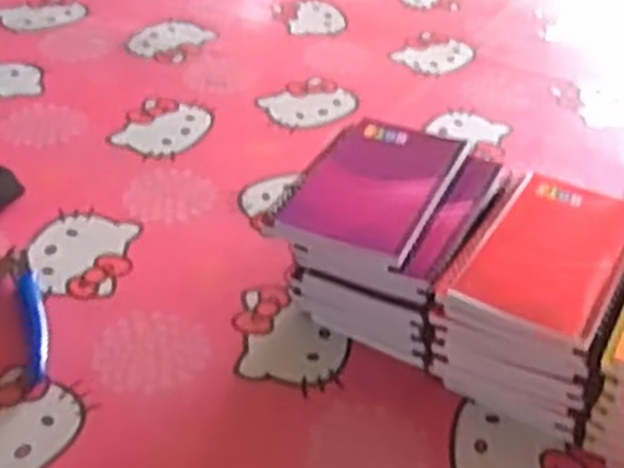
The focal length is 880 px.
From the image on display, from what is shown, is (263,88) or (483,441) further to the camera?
(263,88)

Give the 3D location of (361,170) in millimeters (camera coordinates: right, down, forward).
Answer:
(34, -42, 569)

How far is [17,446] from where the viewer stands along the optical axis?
51.5 cm

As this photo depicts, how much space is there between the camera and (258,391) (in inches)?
21.25

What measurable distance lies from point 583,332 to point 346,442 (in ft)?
0.478

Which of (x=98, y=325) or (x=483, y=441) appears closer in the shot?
(x=483, y=441)

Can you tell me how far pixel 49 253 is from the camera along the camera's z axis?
0.628 m

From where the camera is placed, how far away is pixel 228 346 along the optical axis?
56.6 centimetres

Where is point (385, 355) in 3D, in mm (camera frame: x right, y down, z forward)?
(48, 73, 554)

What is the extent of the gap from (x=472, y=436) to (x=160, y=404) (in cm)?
17.7

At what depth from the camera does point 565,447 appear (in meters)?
0.496

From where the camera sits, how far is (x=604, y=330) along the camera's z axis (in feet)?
1.526

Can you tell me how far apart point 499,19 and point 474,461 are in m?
0.552

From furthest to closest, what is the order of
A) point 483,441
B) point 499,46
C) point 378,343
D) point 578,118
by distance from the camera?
point 499,46, point 578,118, point 378,343, point 483,441

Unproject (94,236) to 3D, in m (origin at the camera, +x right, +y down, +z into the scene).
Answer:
(-0.145, -0.002, 0.647)

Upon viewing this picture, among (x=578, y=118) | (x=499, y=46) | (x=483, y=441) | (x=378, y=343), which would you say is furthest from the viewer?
(x=499, y=46)

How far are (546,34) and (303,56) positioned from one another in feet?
0.858

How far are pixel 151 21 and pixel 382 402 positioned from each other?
526 mm

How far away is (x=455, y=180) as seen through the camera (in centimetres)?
57.8

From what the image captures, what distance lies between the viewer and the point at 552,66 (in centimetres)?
82.4

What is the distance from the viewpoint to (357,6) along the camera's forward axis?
3.062 feet

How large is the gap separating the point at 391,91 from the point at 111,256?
0.975ft

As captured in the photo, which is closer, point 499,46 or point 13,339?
point 13,339
